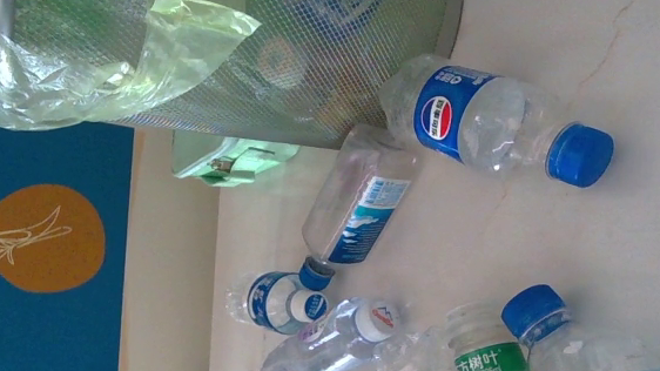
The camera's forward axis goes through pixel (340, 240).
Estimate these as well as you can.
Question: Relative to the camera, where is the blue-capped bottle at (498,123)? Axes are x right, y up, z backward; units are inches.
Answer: 3.4, 2.5, -9.9

